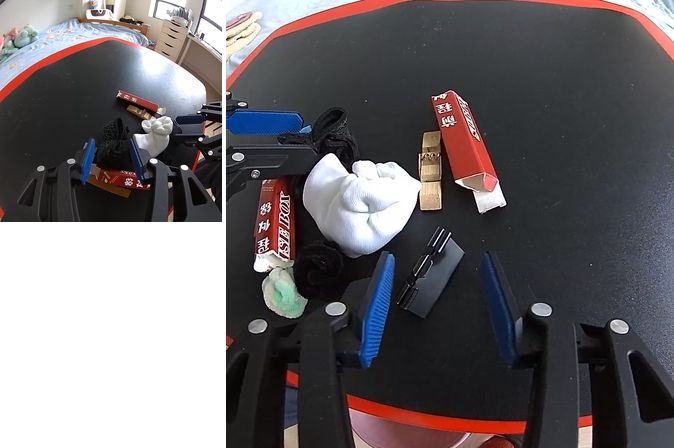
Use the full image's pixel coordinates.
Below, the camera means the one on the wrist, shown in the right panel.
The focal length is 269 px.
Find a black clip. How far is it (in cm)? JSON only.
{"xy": [430, 275], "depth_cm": 11.5}
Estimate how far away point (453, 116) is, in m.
0.17
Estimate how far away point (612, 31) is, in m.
0.23
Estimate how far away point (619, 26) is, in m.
0.24
